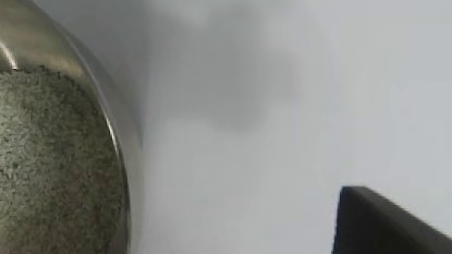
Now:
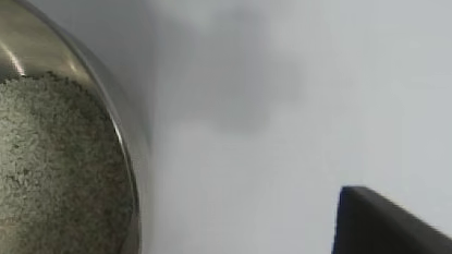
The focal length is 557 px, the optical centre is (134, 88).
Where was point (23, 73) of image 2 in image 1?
[15, 66]
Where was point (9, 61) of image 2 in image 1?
[1, 54]
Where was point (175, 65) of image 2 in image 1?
[169, 62]
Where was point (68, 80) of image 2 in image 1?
[60, 74]
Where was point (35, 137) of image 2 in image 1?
[25, 131]
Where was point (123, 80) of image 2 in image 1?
[116, 75]
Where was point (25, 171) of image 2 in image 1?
[14, 165]
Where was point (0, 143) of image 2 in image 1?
out of view
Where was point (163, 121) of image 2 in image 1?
[156, 118]
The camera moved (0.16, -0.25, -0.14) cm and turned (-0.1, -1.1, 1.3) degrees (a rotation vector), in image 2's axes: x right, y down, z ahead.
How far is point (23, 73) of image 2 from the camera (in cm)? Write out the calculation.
Same point in image 1: (15, 66)
Lens distortion: small
With the camera's turn undone = (15, 66) rotated by (0.1, 1.1, -1.3) degrees = (26, 68)
Parallax in y = 68 - 73 = -5 px, too small to triangulate
Depth ≈ 29.2 cm
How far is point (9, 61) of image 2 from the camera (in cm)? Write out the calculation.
Same point in image 1: (1, 54)
Lens distortion: small
With the camera's turn undone = (1, 54) rotated by (0.1, 1.1, -1.3) degrees = (11, 56)
Parallax in y = 56 - 61 = -5 px, too small to triangulate
Depth ≈ 28.7 cm
